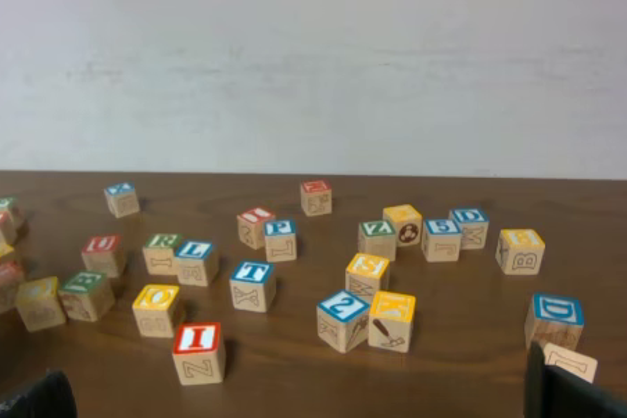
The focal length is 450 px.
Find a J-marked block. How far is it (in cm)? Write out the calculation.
Pixel: (343, 311)
Edge pixels: (342, 290), (342, 352)
Size in the image = 352 − 290 = 62 px
True size ≈ 4.5 cm
Depth = focal length × true size ÷ size in the image = 450 × 4.5 ÷ 62 = 32.7 cm
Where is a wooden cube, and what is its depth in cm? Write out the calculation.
Pixel: (200, 356)
Edge pixels: (199, 324), (199, 383)
Size in the image = 383 − 324 = 59 px
True size ≈ 4.0 cm
Depth = focal length × true size ÷ size in the image = 450 × 4.0 ÷ 59 = 30.5 cm
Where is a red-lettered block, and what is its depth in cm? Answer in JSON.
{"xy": [101, 250], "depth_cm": 41.6}
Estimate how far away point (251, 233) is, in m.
0.453
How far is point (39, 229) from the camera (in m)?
0.527
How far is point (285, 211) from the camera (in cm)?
53.0
